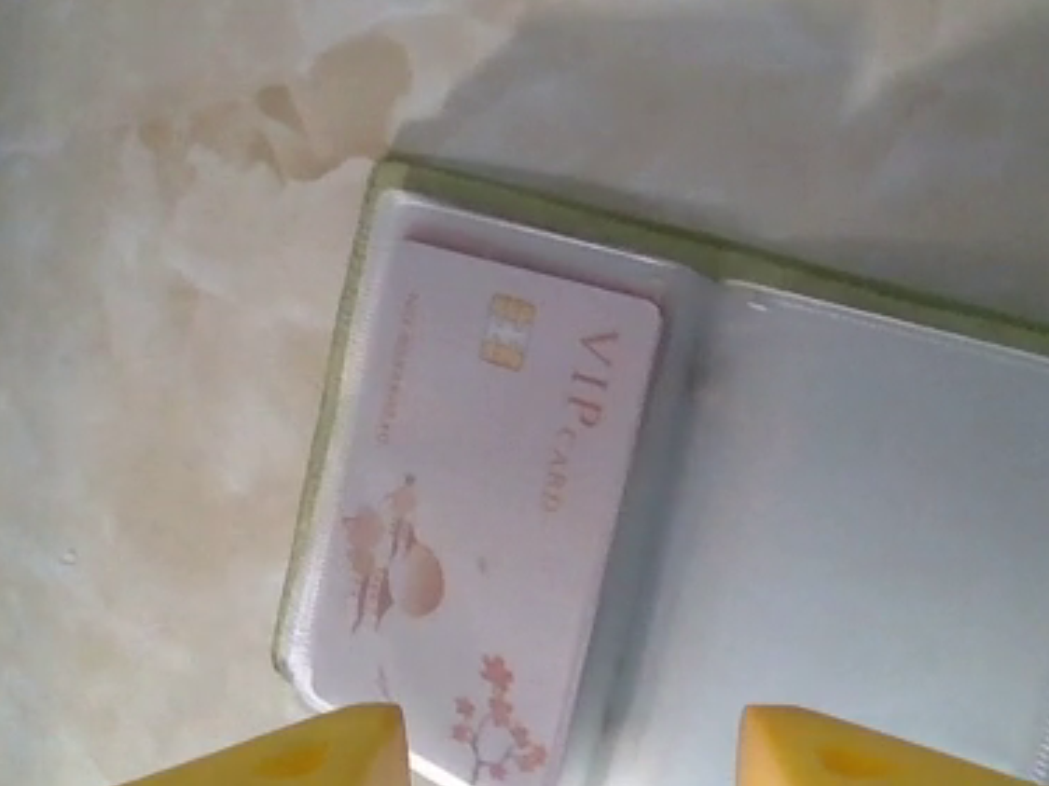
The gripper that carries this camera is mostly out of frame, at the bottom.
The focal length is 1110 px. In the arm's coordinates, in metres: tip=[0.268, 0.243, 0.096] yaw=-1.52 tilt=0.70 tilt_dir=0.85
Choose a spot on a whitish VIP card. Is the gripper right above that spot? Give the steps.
Whitish VIP card: at (502, 376)
Going straight down, the gripper lands at: (860, 583)
Gap right in the picture ~ -0.058 m
Gap up in the picture ~ 0.031 m
Picture right, in the arm's axes = (cos(yaw), sin(yaw)) = (cos(-1.52), sin(-1.52)) = (0.051, -0.999)
Picture up, in the arm's axes = (-sin(yaw), cos(yaw)) = (0.999, 0.051)
Move = gap right * picture right + gap up * picture up = -0.058 * (0.051, -0.999) + 0.031 * (0.999, 0.051) = (0.028, 0.060) m
Goal = tip + move = (0.268, 0.243) + (0.028, 0.060) = (0.296, 0.303) m
Distance to move = sqrt(0.028**2 + 0.060**2) = 0.066 m
Lined up (within 0.02 m)? 0.066 >= 0.02, so no
